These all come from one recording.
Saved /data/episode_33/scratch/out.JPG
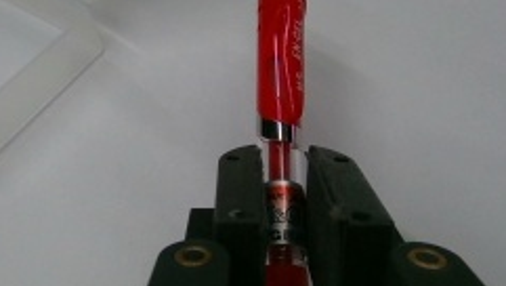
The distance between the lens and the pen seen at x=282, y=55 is 4.1 inches.
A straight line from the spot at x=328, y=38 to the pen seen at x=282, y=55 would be 2.9 inches long.
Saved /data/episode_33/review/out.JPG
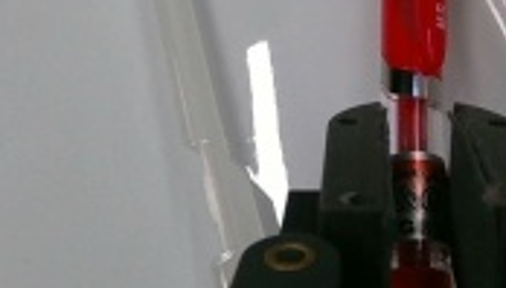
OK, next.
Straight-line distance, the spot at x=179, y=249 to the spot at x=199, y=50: 1.8 inches.
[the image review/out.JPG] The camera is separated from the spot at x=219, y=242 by 5.1 inches.
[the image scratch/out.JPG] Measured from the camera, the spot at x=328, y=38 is 6.7 inches away.
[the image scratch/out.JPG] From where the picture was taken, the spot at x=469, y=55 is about 6.4 inches away.
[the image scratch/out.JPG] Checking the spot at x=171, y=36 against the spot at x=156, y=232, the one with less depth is the spot at x=156, y=232.
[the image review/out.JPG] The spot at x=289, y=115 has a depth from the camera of 5.3 inches.
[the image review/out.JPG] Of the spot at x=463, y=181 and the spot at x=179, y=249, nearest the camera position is the spot at x=463, y=181.
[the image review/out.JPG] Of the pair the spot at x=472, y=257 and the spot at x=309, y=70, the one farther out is the spot at x=309, y=70.
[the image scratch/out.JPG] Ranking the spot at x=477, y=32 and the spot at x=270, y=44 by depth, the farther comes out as the spot at x=477, y=32.
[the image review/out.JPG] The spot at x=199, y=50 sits 5.9 inches from the camera.
